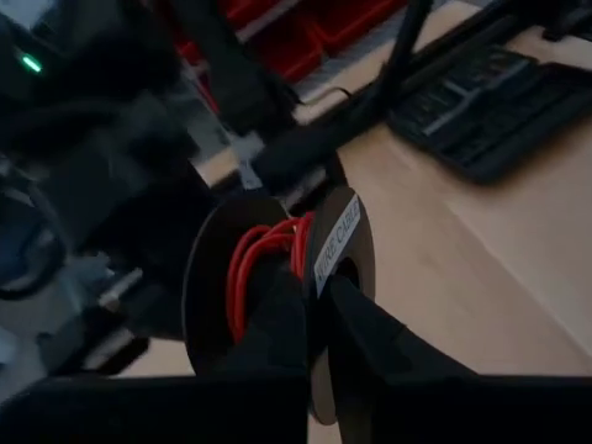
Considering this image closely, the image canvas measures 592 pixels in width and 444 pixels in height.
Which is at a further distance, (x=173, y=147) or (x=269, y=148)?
(x=269, y=148)

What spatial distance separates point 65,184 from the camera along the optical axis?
0.555 ft

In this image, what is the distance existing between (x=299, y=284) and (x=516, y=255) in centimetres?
31.2

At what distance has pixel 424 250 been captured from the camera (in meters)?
0.392

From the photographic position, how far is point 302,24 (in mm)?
1874

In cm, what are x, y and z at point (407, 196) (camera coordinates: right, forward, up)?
(12.4, 44.6, 2.8)

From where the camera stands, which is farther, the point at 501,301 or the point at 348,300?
the point at 501,301

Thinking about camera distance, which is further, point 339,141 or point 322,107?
point 322,107

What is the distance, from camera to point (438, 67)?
53.8cm

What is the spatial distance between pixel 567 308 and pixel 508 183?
0.456 feet

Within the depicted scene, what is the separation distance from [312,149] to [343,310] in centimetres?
13.1

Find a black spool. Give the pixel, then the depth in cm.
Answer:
(221, 274), 12.5 cm

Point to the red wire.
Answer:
[260,252]

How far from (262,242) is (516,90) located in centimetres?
43.3

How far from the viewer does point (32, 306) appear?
236.7 centimetres

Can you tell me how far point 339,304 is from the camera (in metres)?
0.086

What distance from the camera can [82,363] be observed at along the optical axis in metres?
0.205

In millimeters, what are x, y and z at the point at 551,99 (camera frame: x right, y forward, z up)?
(262, 411, 126)

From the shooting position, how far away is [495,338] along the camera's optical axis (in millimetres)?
311
